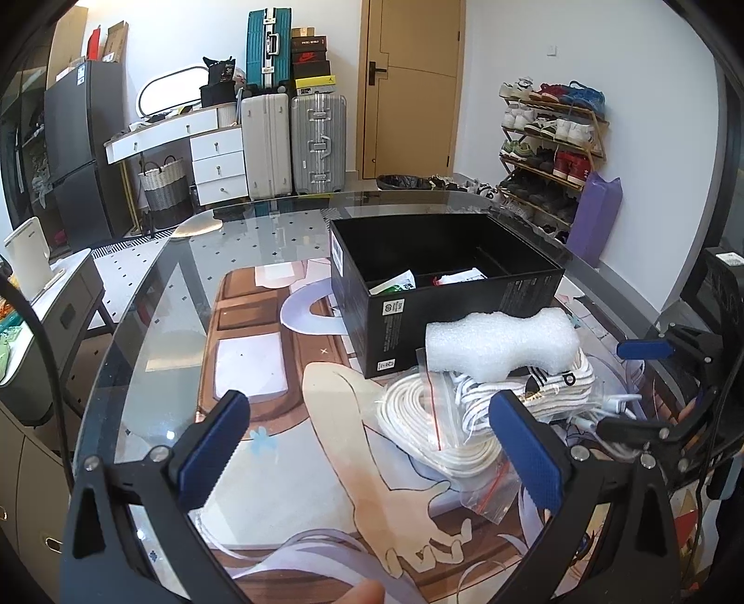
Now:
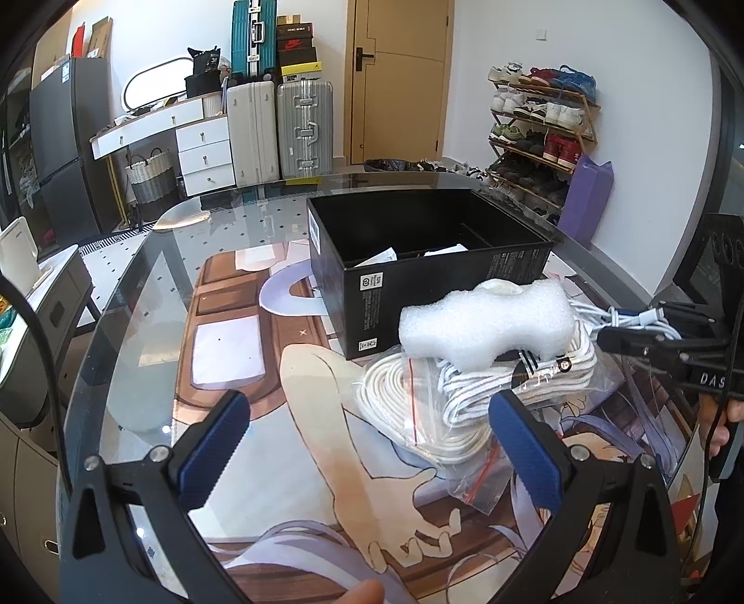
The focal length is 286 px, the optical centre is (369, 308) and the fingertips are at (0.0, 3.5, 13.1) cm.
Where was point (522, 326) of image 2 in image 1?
[534, 342]
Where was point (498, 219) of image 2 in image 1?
[513, 245]
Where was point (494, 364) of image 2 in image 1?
[507, 379]
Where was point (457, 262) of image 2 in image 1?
[474, 290]
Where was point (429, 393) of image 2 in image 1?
[446, 411]
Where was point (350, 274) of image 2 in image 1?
[374, 300]
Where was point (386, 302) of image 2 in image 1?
[406, 326]
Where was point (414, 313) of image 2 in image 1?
[438, 328]
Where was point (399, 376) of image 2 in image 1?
[418, 395]
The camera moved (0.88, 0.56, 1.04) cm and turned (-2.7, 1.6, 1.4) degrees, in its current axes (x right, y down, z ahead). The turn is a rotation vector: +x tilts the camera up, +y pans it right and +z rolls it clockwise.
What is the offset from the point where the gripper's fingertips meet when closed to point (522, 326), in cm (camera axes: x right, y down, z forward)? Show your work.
Same point in image 1: (534, 342)
Lens distortion: too large to triangulate
Depth by eye ≈ 12.4 cm
Right of the camera ≈ 7.4 cm
Down from the camera ≈ 0.8 cm
Offset = (right, down, depth) - fingertips = (7.4, 0.8, 12.4) - (0.0, 3.5, 13.1) = (7.4, -2.7, -0.7) cm
Between the fingers? no
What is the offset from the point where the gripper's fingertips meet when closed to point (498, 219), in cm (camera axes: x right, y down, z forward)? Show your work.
Same point in image 1: (513, 245)
Lens distortion: too large to triangulate
Depth by eye ≈ 24.6 cm
Right of the camera ≈ 12.4 cm
Down from the camera ≈ -8.5 cm
Offset = (right, down, depth) - fingertips = (12.4, -8.5, 24.6) - (0.0, 3.5, 13.1) = (12.4, -12.0, 11.5) cm
Between the fingers? no
